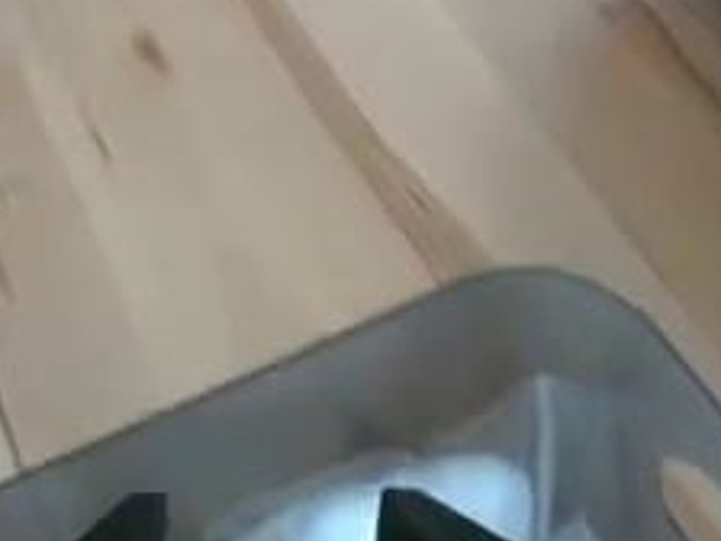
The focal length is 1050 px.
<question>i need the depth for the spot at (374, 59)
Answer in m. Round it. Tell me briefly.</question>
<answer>The spot at (374, 59) lies at roughly 0.34m from the camera.</answer>
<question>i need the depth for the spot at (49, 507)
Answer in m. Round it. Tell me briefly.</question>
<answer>The spot at (49, 507) lies at roughly 0.17m from the camera.</answer>
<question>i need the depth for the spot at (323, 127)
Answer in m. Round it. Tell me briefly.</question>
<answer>The spot at (323, 127) lies at roughly 0.32m from the camera.</answer>
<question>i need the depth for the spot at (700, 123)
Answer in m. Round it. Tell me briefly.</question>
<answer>The spot at (700, 123) lies at roughly 0.33m from the camera.</answer>
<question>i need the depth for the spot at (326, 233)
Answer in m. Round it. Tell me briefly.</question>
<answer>The spot at (326, 233) lies at roughly 0.30m from the camera.</answer>
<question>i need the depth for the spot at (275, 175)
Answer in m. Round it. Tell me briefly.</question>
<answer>The spot at (275, 175) lies at roughly 0.31m from the camera.</answer>
